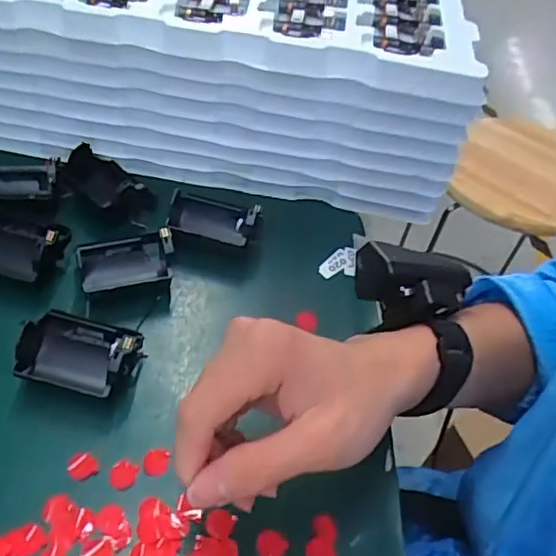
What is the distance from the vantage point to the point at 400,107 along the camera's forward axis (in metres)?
0.441

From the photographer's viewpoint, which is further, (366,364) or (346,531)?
(346,531)

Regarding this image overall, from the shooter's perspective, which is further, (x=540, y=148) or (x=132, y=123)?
(x=540, y=148)

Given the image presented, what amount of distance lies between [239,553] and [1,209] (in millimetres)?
306

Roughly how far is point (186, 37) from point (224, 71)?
0.037 m

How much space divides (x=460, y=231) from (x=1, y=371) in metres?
1.195

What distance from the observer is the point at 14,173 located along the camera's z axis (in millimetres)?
485

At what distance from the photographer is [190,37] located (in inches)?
16.40

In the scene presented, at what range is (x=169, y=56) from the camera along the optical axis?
1.396 feet

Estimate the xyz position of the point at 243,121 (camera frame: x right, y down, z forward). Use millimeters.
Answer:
(-28, -127, 465)

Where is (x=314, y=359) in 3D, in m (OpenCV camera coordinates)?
(0.016, 0.037, 0.273)

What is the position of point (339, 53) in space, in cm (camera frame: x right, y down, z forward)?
(4.4, -16.3, 41.9)

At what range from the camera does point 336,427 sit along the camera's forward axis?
0.882 feet

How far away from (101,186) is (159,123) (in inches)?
2.82

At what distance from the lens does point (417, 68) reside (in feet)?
1.377

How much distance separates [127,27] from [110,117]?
83mm

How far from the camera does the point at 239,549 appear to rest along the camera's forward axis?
33.3 centimetres

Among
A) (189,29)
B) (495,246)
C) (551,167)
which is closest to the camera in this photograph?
(189,29)

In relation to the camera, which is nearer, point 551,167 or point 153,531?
point 153,531

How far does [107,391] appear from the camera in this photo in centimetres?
35.5

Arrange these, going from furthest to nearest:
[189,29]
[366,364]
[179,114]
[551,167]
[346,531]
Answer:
[551,167], [179,114], [189,29], [346,531], [366,364]

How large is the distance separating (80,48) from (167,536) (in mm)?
347

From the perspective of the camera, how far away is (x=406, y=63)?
421mm
